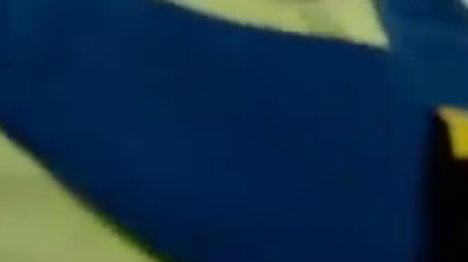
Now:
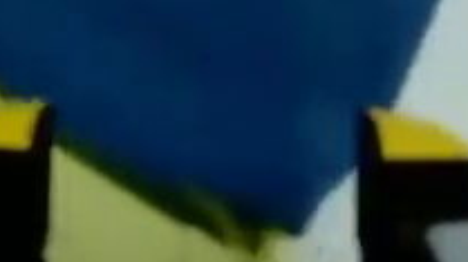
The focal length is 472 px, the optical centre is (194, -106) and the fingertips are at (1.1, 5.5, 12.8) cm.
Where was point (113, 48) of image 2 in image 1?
[211, 155]
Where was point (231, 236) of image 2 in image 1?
out of view
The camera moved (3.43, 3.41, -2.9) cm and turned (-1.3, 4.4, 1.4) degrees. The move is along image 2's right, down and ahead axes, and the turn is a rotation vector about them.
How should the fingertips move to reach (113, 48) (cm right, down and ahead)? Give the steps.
In image 1: (211, 155)
Lens distortion: too large to triangulate
Depth by eye ≈ 20.8 cm
Right of the camera ≈ -3.8 cm
Down from the camera ≈ 7.1 cm
Offset = (right, down, depth) - fingertips = (-3.8, 7.1, 20.8) - (1.1, 5.5, 12.8) = (-4.9, 1.6, 8.0) cm
Would the fingertips close on that exact spot? no
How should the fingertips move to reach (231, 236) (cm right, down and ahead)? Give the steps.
In image 1: out of view, so can't triangulate
Depth by eye ≈ 14.4 cm
Right of the camera ≈ 1.4 cm
Down from the camera ≈ 12.9 cm
Offset = (right, down, depth) - fingertips = (1.4, 12.9, 14.4) - (1.1, 5.5, 12.8) = (0.3, 7.4, 1.6) cm
Would the fingertips close on that exact spot? no
